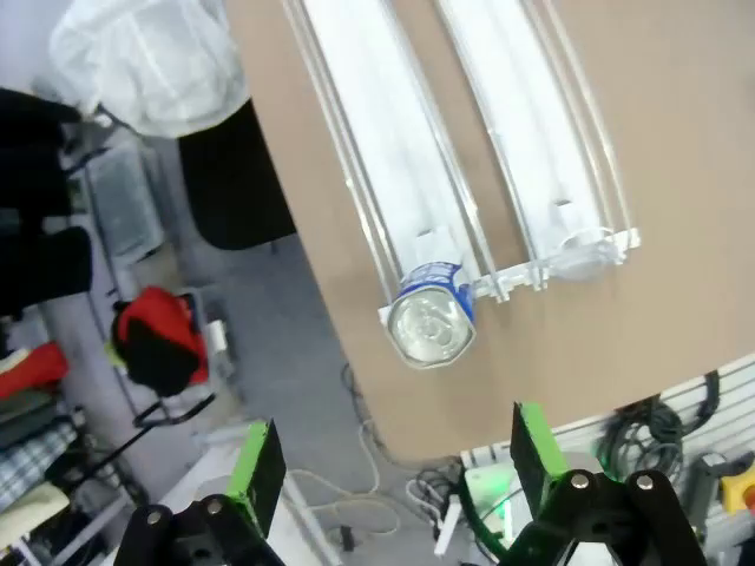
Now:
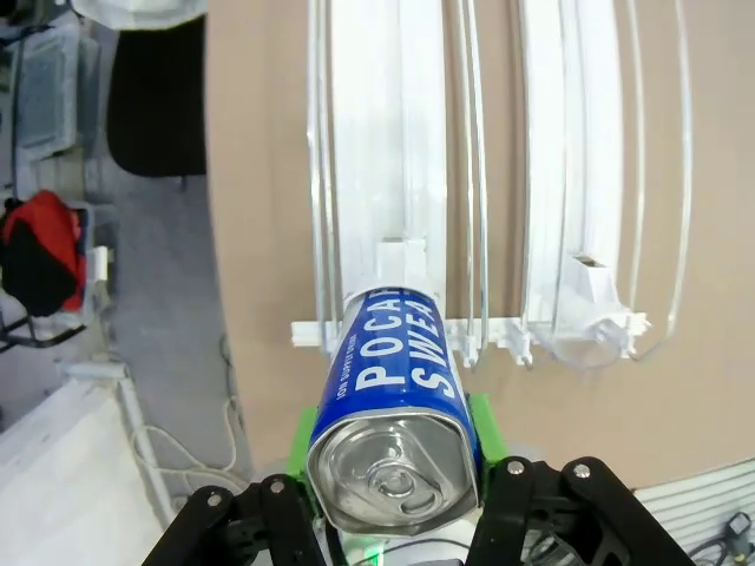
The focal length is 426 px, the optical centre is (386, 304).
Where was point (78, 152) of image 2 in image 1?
[168, 248]
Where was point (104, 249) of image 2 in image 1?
[218, 323]
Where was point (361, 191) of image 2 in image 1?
[397, 207]
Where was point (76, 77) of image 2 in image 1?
[146, 184]
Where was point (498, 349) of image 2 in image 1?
[526, 287]
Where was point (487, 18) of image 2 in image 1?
[438, 62]
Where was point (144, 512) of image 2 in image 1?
[302, 551]
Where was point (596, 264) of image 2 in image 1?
[567, 203]
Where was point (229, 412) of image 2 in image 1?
[364, 436]
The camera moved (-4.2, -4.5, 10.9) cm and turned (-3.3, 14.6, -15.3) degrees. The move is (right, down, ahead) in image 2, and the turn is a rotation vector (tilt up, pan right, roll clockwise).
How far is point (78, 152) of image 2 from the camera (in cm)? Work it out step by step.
Match in image 1: (168, 248)
Lens distortion: too large to triangulate
Depth ≈ 109.6 cm
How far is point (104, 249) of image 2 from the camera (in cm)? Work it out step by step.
Match in image 1: (218, 323)
Lens distortion: too large to triangulate
Depth ≈ 110.8 cm
